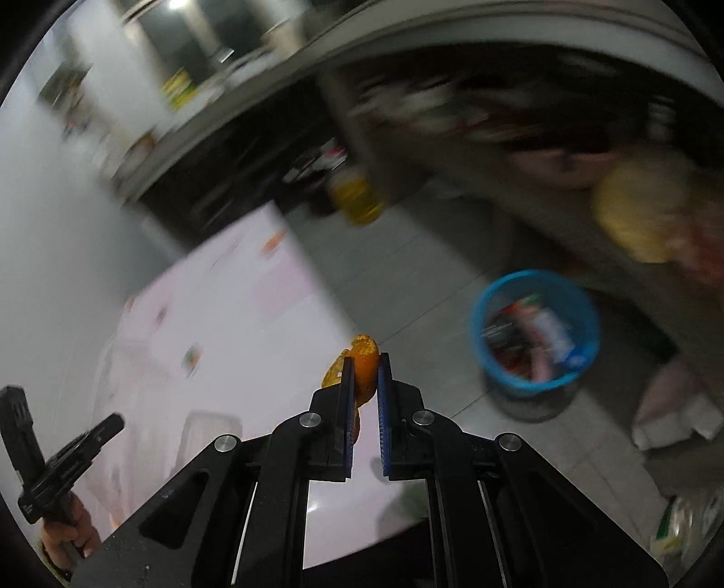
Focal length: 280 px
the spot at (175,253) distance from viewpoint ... 43.0 in.
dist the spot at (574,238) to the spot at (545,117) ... 9.9 in.
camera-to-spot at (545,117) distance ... 14.9 in.
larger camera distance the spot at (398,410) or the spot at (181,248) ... The spot at (181,248).
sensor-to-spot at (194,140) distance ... 32.4 in.
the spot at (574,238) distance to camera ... 14.8 in.
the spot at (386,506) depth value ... 6.3 in.
